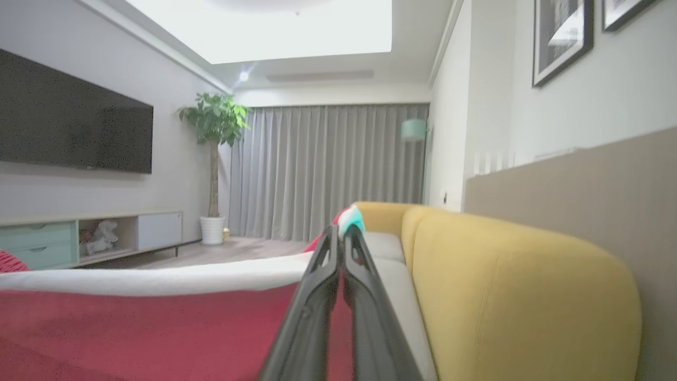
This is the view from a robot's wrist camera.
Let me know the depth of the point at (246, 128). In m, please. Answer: 4.17
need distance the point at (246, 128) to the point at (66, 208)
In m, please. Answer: 2.62
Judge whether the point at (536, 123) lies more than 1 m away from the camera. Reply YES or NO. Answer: YES.
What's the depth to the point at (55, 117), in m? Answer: 1.83
